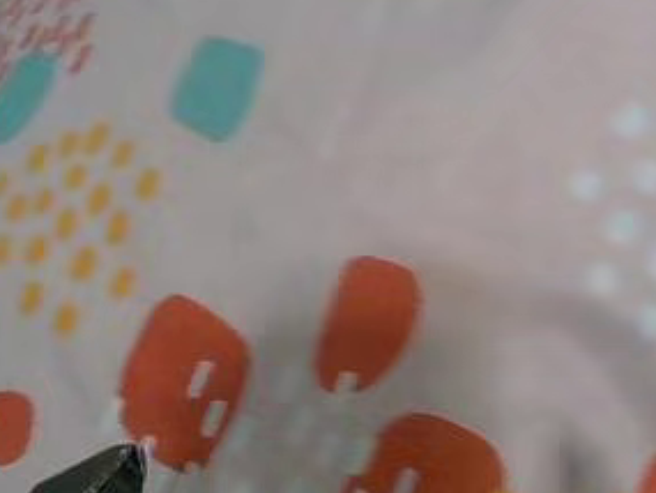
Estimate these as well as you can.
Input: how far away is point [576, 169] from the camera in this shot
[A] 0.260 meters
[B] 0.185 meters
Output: B
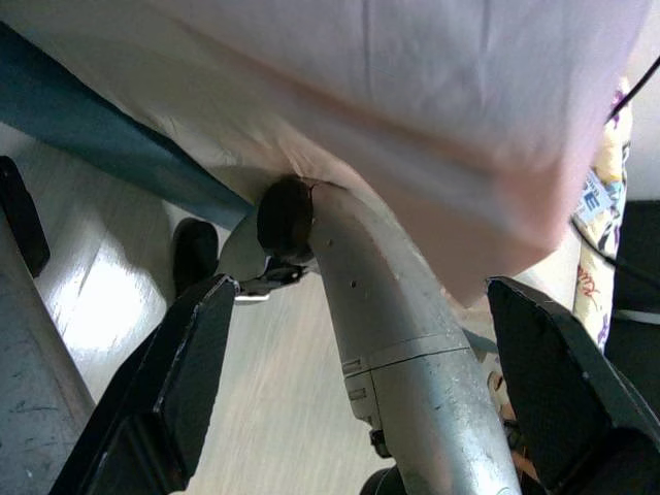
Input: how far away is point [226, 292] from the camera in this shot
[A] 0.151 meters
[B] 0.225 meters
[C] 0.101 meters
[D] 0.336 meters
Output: C
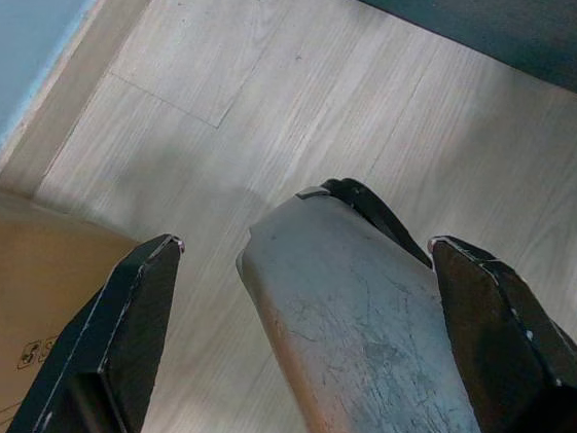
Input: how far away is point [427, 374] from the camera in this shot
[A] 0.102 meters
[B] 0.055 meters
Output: A
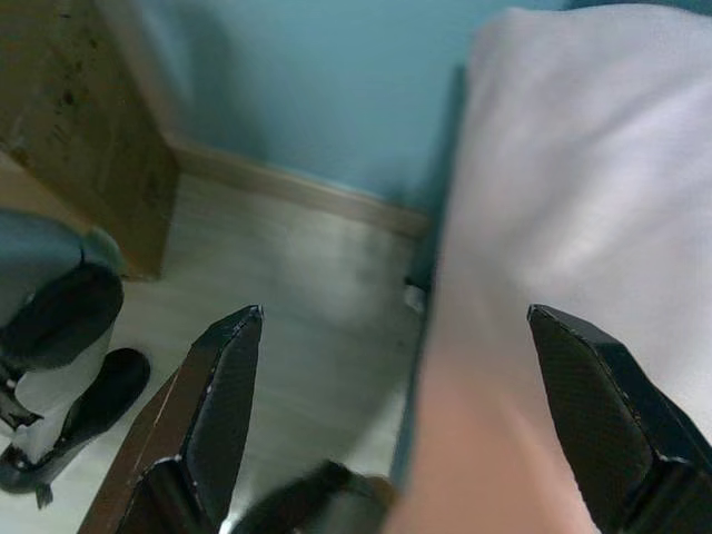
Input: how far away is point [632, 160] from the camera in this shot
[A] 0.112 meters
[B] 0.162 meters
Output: B
